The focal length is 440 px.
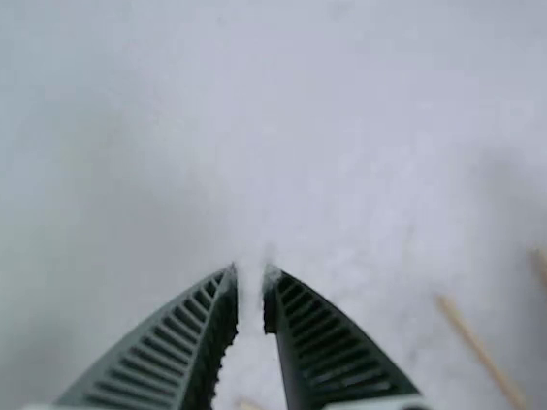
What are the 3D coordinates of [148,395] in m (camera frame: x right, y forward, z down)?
(-0.024, 0.084, 0.036)

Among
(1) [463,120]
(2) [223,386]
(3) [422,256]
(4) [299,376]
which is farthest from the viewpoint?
(1) [463,120]

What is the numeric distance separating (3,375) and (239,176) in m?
0.145

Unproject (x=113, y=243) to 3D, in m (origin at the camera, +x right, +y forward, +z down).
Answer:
(-0.082, 0.223, 0.020)

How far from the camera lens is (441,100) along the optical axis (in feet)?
0.916

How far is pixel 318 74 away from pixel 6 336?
225 millimetres

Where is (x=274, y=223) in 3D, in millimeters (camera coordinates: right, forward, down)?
(1, 234, 10)

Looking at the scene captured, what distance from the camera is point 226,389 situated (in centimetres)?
19.8

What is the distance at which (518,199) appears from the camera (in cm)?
25.1

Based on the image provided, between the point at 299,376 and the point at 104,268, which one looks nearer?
the point at 299,376

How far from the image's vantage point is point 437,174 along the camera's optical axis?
25.5cm

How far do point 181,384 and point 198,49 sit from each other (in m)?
0.242

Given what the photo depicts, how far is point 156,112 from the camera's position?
0.260 m

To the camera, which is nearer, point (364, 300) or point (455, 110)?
point (364, 300)

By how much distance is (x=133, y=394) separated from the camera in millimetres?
84

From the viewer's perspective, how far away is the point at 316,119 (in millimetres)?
266

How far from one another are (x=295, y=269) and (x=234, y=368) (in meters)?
0.055

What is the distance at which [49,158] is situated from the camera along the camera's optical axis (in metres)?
0.241

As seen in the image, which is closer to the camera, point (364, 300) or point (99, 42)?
point (364, 300)

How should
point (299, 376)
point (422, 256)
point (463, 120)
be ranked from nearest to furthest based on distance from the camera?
1. point (299, 376)
2. point (422, 256)
3. point (463, 120)

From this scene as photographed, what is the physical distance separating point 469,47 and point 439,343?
203 millimetres

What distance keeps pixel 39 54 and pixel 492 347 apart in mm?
306

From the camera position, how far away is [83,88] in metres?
0.264
